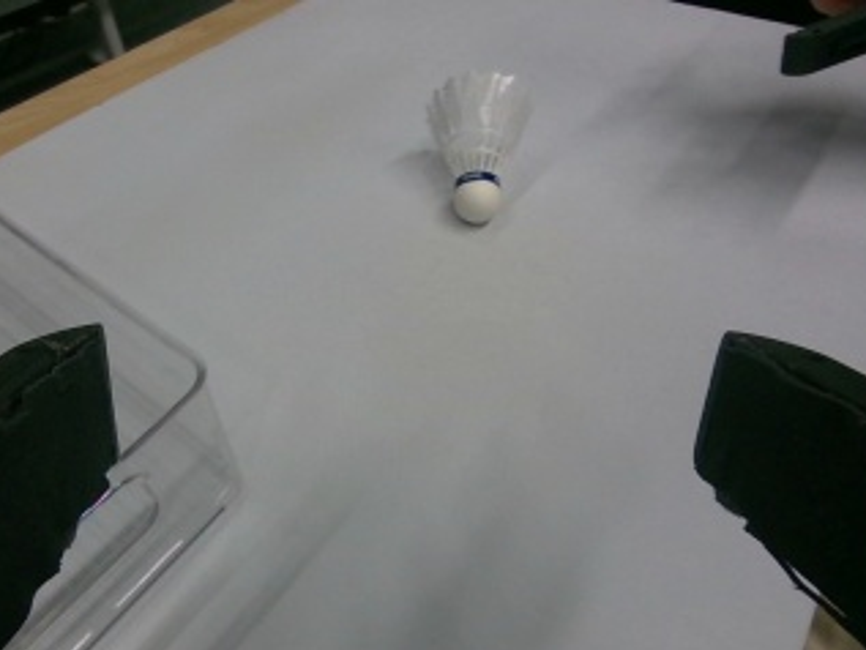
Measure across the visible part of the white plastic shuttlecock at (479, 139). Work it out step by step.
Real span: about 8.5 cm
Endpoints: (479, 75), (479, 222)
Apparent span = 222 - 75 = 147 px
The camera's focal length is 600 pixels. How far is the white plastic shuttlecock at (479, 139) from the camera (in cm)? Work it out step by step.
Distance from the camera = focal length * real span / apparent span = 600 * 8.5 / 147 = 34.7 cm
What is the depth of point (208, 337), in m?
0.289
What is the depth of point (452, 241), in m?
0.328
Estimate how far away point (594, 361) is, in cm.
27.3
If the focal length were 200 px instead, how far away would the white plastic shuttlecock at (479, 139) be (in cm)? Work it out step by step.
Distance from the camera = focal length * real span / apparent span = 200 * 8.5 / 147 = 11.6 cm
